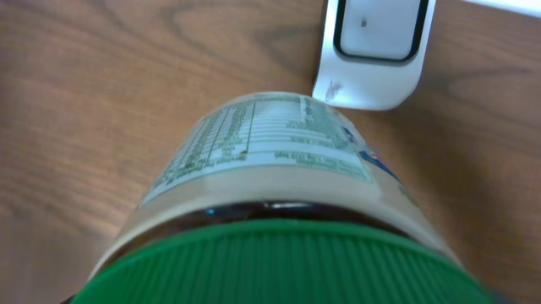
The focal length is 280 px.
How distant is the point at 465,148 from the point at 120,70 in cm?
37.8

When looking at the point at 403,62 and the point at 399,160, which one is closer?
the point at 403,62

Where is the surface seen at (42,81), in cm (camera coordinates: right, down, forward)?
(-24.2, -7.5, 29.2)

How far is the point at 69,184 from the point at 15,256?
3.43 inches

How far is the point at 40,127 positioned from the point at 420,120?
404mm

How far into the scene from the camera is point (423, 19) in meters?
0.21

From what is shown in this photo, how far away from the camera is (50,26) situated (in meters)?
0.30

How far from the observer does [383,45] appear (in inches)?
8.80

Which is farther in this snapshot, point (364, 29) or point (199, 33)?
point (199, 33)

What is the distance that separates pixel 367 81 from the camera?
235 millimetres

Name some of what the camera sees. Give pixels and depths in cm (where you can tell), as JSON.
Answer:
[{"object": "pale printed label", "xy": [263, 138]}, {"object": "white scanner", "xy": [377, 51], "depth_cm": 22.5}, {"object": "green ribbed lid", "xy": [279, 262]}]

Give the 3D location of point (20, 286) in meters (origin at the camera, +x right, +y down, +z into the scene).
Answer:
(-0.247, 0.136, 0.272)

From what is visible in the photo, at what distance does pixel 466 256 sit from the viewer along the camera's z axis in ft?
0.92

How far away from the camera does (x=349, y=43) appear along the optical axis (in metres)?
0.23

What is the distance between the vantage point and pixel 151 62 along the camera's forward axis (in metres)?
0.29

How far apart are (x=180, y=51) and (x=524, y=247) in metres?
0.41

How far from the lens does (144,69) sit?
294mm
